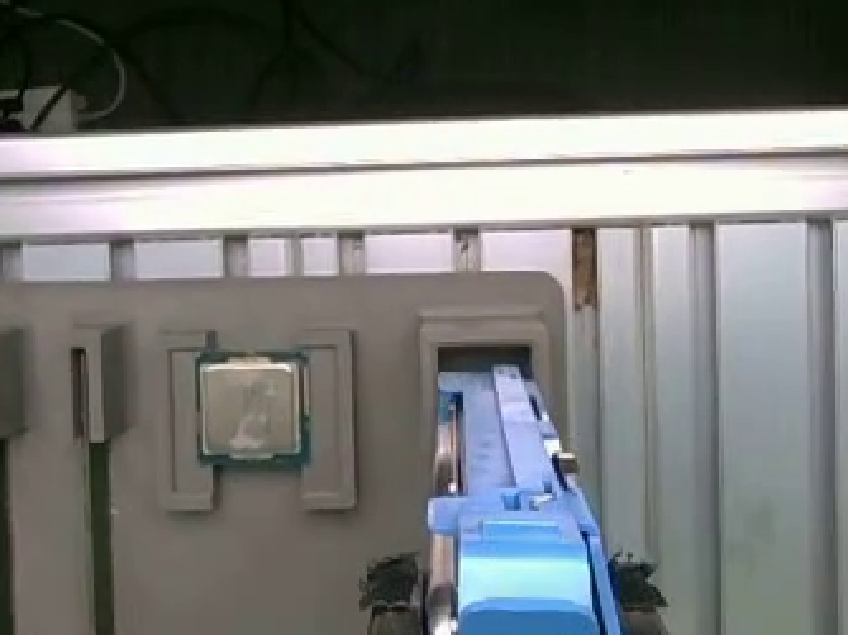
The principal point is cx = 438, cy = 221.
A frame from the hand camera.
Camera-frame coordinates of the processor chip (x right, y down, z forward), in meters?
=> [-0.061, 0.057, 0.325]
